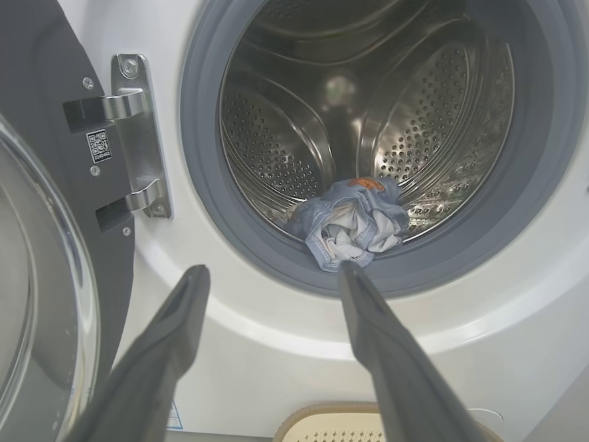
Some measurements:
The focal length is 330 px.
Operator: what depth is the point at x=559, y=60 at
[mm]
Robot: about 242 mm
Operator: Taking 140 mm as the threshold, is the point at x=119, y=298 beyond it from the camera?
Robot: yep
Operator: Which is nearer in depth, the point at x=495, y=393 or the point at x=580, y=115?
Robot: the point at x=580, y=115
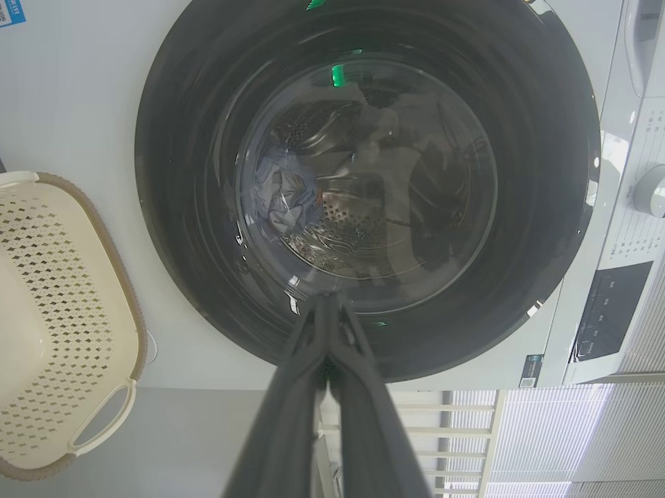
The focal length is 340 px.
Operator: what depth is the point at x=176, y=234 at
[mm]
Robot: about 390 mm
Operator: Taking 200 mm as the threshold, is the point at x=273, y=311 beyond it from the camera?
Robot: yep
